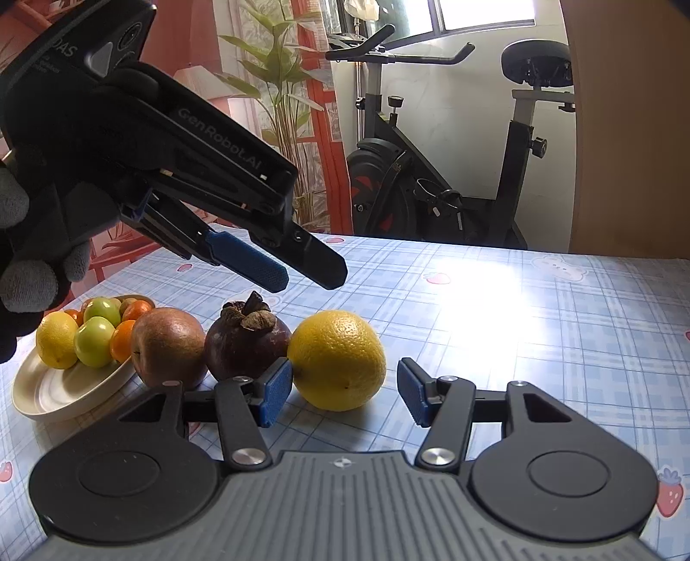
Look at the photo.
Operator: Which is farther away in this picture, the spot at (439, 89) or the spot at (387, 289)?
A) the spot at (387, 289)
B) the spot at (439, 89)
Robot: B) the spot at (439, 89)
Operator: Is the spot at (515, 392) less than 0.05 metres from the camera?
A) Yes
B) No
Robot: B) No
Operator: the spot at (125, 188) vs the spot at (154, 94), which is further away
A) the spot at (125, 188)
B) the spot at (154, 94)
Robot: A) the spot at (125, 188)
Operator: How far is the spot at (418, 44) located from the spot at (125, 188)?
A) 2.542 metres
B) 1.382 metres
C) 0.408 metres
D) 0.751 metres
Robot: B) 1.382 metres
